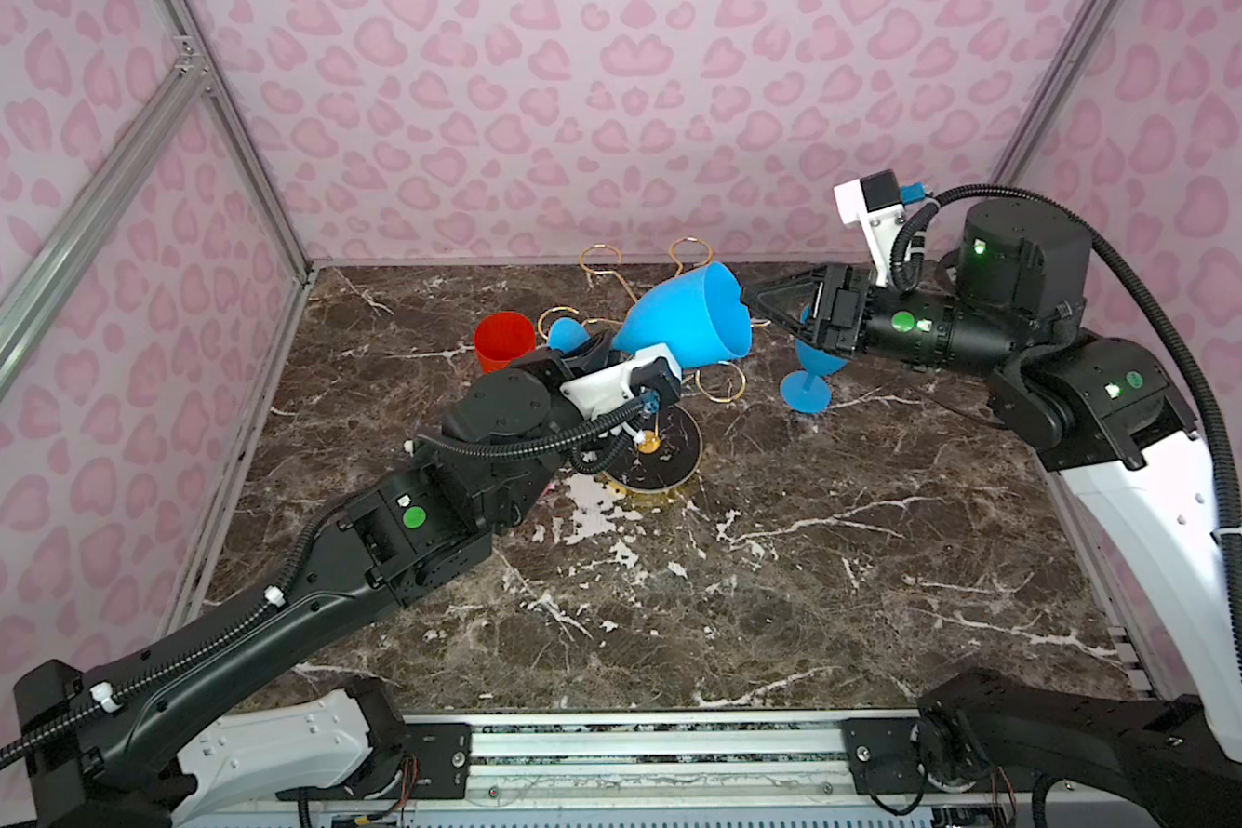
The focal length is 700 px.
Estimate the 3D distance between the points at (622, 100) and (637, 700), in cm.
79.9
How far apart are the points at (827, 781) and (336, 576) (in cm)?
59.6
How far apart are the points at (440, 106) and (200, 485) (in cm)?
64.4
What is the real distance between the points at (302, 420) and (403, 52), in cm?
55.1
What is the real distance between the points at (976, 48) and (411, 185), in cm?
86.6
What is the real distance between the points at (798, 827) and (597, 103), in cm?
92.5
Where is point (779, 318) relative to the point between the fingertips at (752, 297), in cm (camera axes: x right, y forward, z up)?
1.1, -4.7, -1.8
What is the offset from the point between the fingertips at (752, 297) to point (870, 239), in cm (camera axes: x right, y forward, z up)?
7.7, -6.1, 4.2
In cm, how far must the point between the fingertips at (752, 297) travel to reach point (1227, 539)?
33.3
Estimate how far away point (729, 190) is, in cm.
116.0
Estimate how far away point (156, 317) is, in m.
0.898
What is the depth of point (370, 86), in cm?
100.6
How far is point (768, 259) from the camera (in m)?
1.252
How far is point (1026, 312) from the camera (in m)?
0.443
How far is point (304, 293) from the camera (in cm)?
122.7
